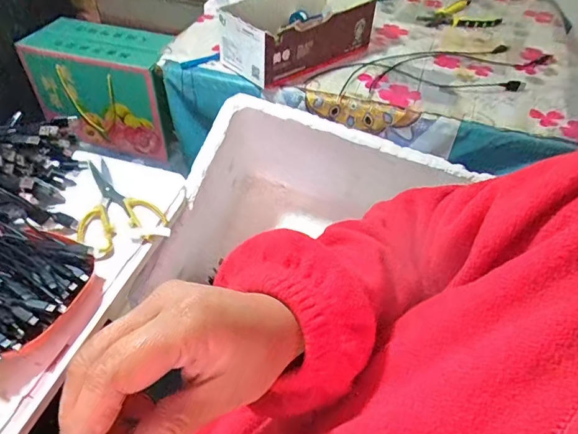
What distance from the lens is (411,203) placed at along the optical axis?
37.0 cm

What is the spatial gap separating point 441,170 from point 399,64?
26.0 centimetres

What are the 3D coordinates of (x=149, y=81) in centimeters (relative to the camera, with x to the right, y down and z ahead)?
(-27.9, -27.1, 89.4)

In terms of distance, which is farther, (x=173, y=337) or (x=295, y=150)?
(x=295, y=150)

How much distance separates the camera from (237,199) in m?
0.803

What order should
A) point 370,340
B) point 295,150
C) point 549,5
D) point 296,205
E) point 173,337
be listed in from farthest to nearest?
point 549,5 > point 296,205 > point 295,150 > point 370,340 > point 173,337

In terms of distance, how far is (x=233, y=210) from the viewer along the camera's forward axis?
0.803m

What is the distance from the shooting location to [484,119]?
695 mm

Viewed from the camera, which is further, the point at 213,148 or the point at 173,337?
the point at 213,148

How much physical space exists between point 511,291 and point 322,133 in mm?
448

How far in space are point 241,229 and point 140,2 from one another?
55.7 cm

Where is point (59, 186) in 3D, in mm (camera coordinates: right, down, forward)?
(-292, -39, 570)

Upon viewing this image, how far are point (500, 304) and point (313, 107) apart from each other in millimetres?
552

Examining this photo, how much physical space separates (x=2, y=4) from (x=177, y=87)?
18.24 inches

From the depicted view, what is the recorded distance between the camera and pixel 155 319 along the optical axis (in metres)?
0.200

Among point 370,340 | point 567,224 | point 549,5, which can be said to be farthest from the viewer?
point 549,5

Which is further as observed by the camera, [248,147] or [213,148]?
[248,147]

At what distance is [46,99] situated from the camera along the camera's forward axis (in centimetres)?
103.2

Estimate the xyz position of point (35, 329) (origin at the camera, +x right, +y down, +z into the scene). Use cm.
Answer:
(-22.8, 10.1, 40.2)

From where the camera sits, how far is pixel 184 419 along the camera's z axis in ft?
0.656

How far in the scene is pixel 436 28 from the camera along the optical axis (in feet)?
3.052

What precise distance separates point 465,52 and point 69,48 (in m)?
0.817

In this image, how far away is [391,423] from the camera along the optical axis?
9.24 inches
